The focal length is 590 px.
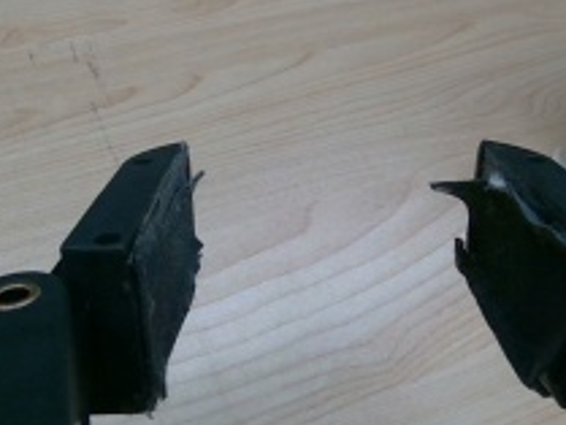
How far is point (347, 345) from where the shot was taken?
21.3cm

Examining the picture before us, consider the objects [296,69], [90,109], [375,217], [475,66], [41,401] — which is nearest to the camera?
[41,401]

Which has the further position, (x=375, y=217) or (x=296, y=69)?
(x=296, y=69)

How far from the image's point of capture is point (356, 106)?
0.298m

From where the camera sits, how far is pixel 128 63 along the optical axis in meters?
0.300

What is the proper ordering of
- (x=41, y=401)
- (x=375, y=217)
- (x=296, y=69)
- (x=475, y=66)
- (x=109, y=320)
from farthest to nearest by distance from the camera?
(x=475, y=66) → (x=296, y=69) → (x=375, y=217) → (x=109, y=320) → (x=41, y=401)

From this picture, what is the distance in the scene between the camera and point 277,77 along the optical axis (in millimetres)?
307

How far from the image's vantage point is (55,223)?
0.233m

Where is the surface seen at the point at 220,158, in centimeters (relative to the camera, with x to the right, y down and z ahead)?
(-2.8, -2.4, 26.5)

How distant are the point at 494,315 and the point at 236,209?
0.159m

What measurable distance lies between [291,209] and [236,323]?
2.32 inches

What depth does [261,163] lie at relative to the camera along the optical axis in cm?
26.6

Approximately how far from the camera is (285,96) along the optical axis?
29.8 centimetres

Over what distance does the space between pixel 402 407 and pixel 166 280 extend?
0.444 feet

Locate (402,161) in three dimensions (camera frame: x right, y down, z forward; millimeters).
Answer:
(56, -24, 277)

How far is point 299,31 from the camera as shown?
335 mm

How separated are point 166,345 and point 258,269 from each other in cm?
13.9

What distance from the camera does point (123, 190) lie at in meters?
0.093

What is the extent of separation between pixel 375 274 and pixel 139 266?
0.165 meters

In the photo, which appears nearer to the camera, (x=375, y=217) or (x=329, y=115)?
(x=375, y=217)

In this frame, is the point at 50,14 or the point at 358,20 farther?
the point at 358,20

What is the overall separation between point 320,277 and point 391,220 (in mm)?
44

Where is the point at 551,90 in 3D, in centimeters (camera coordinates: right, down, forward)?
(15.2, -6.9, 32.8)
